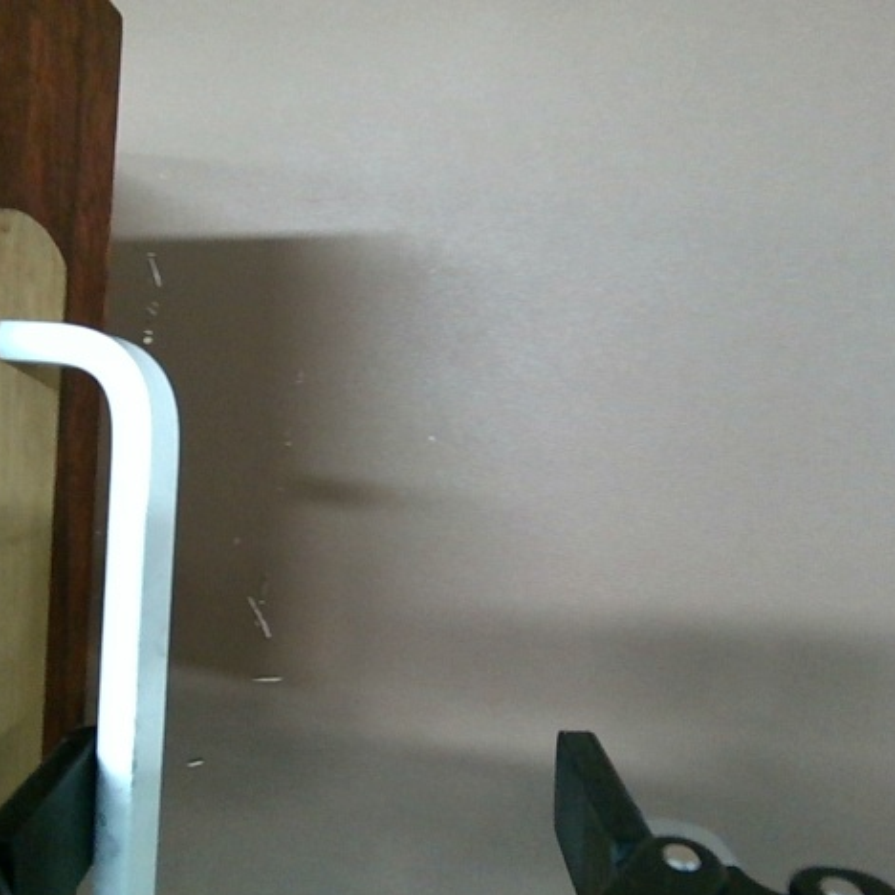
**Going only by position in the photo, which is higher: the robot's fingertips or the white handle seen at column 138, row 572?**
the white handle seen at column 138, row 572

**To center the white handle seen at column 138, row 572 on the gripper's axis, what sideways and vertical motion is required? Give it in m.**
left 0.034, then up 0.046

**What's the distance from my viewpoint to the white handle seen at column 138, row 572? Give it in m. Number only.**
0.132

